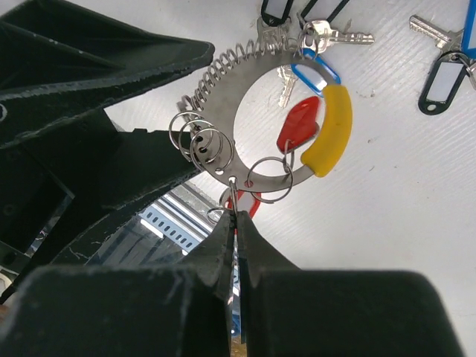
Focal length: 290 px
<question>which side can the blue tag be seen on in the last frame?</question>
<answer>Right.</answer>
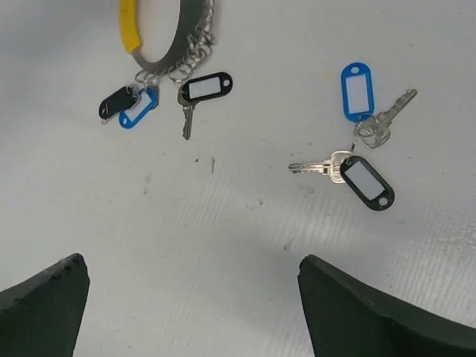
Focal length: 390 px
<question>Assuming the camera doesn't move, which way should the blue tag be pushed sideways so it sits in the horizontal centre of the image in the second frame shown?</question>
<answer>Left.</answer>
